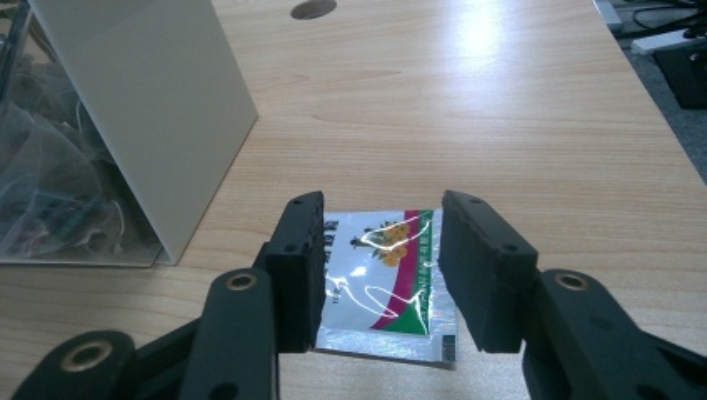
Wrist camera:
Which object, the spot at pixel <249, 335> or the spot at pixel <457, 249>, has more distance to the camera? spot at pixel <457, 249>
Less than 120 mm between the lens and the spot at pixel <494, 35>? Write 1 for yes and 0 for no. 0
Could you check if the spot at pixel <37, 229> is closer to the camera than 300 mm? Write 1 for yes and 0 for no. 1
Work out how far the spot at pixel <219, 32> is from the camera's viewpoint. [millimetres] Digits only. 218
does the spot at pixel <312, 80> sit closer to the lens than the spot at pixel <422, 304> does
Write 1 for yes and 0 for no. 0
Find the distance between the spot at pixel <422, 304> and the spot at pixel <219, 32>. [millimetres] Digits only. 194
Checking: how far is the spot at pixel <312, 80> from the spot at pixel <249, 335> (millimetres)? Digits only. 258
